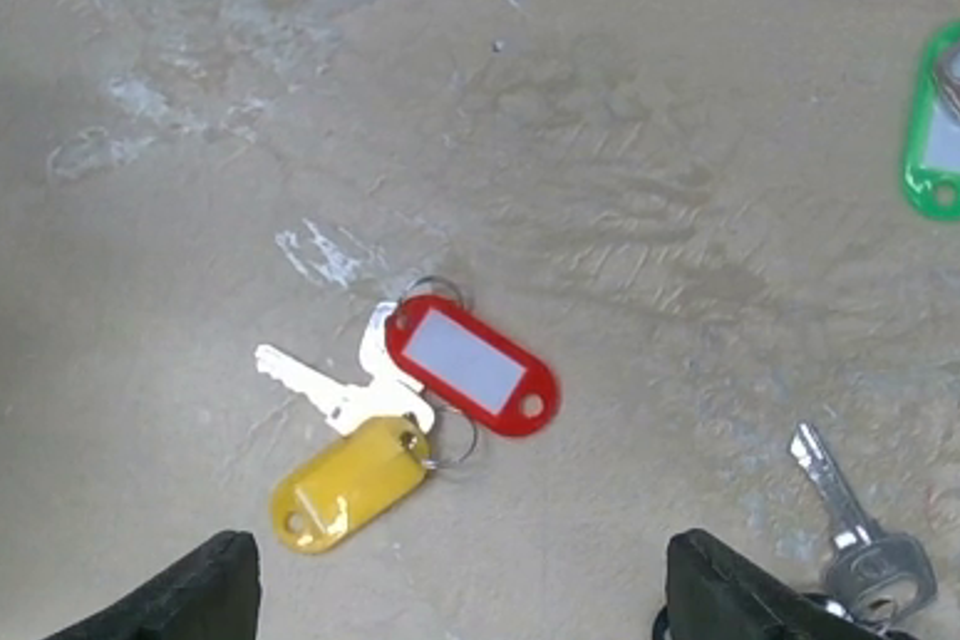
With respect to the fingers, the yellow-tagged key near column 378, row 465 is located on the left.
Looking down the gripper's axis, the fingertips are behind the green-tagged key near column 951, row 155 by 4.8 inches.
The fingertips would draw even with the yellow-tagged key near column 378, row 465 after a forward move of 2.9 inches.
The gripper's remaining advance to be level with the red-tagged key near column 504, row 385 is 3.5 inches.
